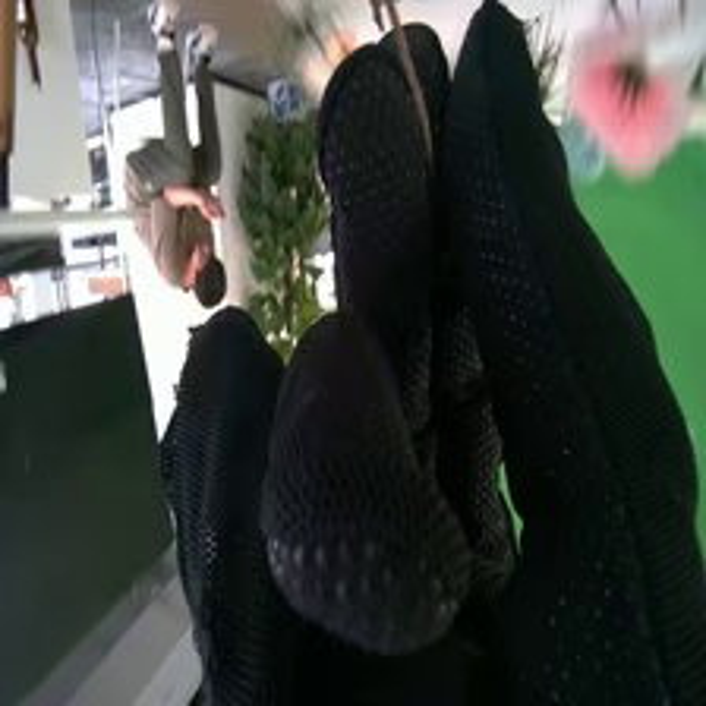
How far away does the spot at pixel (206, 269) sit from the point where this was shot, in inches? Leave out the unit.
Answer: 79.2
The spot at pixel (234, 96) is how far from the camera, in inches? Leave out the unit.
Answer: 108.9
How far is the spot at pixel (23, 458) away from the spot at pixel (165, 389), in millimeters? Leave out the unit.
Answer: 2586
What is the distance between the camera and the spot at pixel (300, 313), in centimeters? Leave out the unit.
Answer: 292.9
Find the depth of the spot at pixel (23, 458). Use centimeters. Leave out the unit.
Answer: 62.6
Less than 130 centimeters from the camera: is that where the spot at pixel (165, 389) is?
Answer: nope
